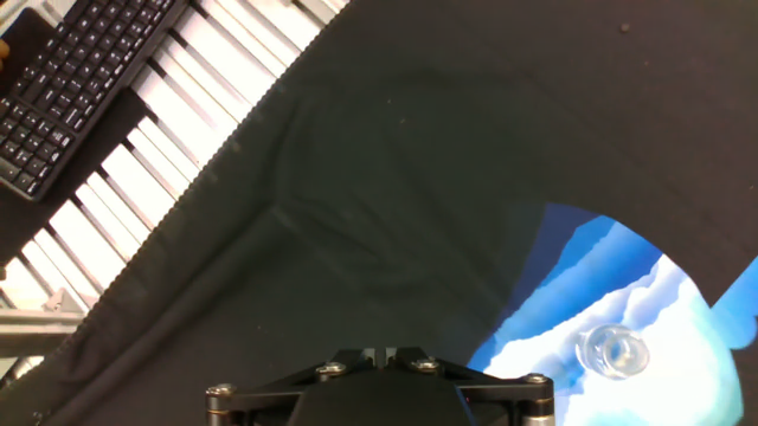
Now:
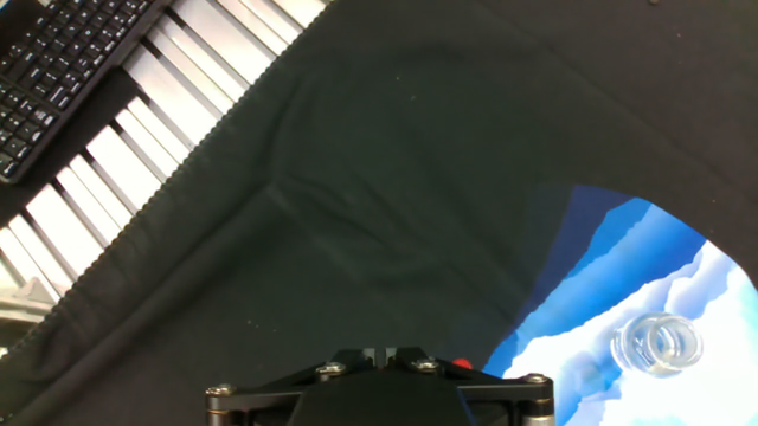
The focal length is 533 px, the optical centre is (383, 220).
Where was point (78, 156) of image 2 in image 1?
[94, 173]
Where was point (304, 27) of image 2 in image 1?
[302, 50]
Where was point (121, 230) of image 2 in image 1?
[140, 245]
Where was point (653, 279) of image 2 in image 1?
[614, 289]
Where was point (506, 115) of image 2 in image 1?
[488, 137]
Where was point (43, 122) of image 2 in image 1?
[60, 143]
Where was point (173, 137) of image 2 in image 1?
[183, 156]
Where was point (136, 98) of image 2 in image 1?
[146, 118]
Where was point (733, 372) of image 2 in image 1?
[681, 370]
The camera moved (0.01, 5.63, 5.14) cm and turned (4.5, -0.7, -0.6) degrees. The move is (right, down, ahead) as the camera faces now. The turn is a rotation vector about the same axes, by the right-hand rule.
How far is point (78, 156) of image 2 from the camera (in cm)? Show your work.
Same point in image 1: (94, 173)
Lens distortion: small
Without the rotation = (94, 173) rotated by (-4.5, 0.7, 0.6) degrees = (104, 212)
Disparity in y = 212 - 156 = 56 px
Pixels from centre = 212 - 220 = -8 px
Depth = (focal length * move down - pixels from centre * move ahead) / disparity = (533 * 5.63 - (-8) * 5.14) / 56 = (3000.79 - (-41.12)) / 56 = 3041.91 / 56 = 54.3 cm
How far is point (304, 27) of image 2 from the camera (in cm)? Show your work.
Same point in image 1: (302, 50)
Lens distortion: small
Without the rotation = (302, 50) rotated by (-4.5, 0.7, 0.6) degrees = (312, 95)
Disparity in y = 95 - 27 = 68 px
Pixels from centre = 95 - 220 = -125 px
Depth = (focal length * move down - pixels from centre * move ahead) / disparity = (533 * 5.63 - (-125) * 5.14) / 68 = (3000.79 - (-642.5)) / 68 = 3643.29 / 68 = 53.6 cm
